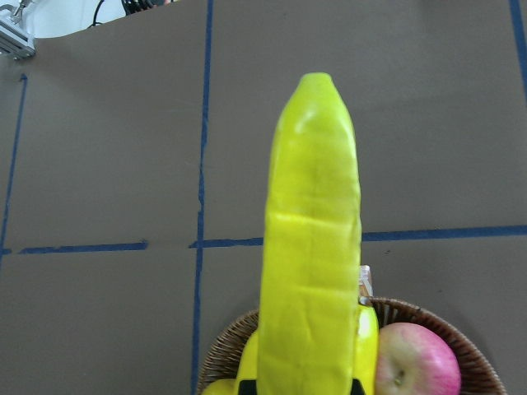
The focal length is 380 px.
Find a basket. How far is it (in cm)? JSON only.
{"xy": [480, 378], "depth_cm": 34.2}
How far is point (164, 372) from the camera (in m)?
0.496
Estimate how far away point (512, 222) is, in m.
0.390
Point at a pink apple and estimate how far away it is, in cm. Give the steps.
Pixel: (416, 361)
Opposite edges: (378, 358), (455, 358)
Span in the image = 455 - 378 = 77 px
Physical span ≈ 6.5 cm
Depth = focal length × physical span / span in the image = 380 × 6.5 / 77 = 32.1 cm
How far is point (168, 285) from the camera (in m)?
0.522
